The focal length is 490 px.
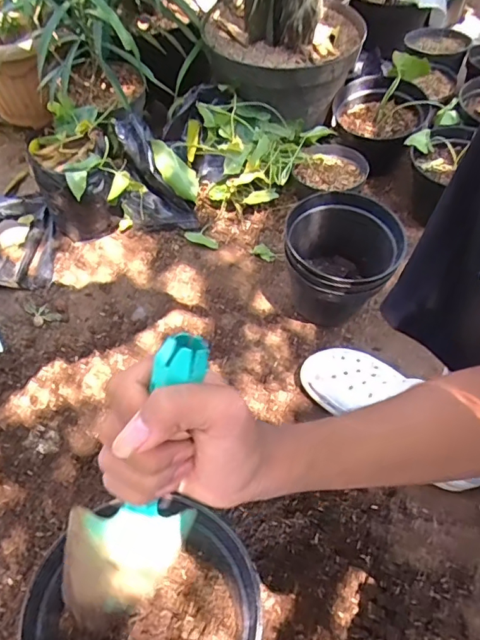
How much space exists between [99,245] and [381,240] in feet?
1.74

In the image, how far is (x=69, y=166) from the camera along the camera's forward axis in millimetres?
832

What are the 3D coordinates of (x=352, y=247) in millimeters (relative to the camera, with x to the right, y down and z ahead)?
(187, -122, 813)

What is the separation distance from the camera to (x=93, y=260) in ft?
3.07

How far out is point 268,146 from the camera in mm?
912

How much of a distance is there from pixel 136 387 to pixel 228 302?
2.008 feet

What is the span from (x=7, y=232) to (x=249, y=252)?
0.47 meters

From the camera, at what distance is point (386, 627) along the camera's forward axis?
555 millimetres

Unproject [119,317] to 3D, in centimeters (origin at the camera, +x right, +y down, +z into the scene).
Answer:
(-20.9, -0.4, 84.7)

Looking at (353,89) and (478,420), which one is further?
(353,89)

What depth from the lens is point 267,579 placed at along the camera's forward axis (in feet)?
1.59

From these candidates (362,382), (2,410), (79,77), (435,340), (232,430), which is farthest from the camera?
(79,77)

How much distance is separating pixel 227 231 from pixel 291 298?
0.20 meters

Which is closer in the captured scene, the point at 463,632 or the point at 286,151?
the point at 463,632

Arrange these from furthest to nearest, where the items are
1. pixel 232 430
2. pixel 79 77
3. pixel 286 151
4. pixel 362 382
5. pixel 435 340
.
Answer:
pixel 79 77 → pixel 286 151 → pixel 362 382 → pixel 435 340 → pixel 232 430

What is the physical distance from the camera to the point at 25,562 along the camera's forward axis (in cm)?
54.4

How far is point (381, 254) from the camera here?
0.80 meters

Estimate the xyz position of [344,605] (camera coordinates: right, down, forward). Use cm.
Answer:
(11.8, 32.3, 55.1)

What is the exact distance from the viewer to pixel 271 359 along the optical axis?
787 millimetres

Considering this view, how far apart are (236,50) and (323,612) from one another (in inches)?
36.23

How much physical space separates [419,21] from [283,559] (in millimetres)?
1319

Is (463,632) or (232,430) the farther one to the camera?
(463,632)

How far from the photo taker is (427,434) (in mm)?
329
